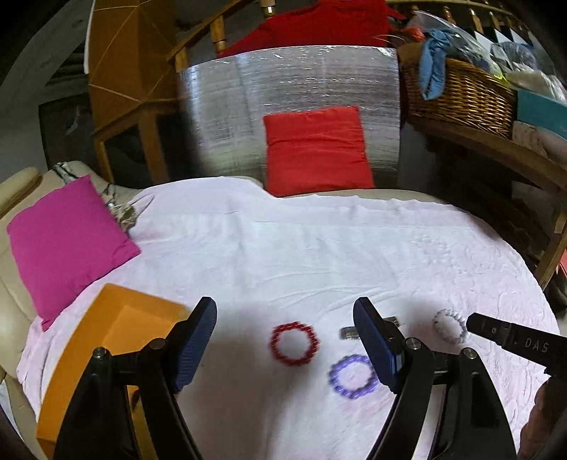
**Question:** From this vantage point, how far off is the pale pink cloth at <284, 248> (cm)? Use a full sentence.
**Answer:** The distance between the lens and the pale pink cloth at <284, 248> is 42.7 cm.

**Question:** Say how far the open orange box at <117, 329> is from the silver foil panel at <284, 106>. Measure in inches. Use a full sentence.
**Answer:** In the real scene, the open orange box at <117, 329> and the silver foil panel at <284, 106> are separated by 38.1 in, point to point.

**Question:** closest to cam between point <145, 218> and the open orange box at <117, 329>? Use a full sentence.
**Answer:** Measured from the camera, the closer of point <145, 218> and the open orange box at <117, 329> is the open orange box at <117, 329>.

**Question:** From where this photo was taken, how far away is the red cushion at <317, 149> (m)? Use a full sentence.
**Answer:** From the lens, the red cushion at <317, 149> is about 0.761 m away.

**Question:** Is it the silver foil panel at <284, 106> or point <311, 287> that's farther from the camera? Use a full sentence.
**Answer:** Given the silver foil panel at <284, 106> and point <311, 287>, the farther one from the lens is the silver foil panel at <284, 106>.

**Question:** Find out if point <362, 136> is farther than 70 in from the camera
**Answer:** No

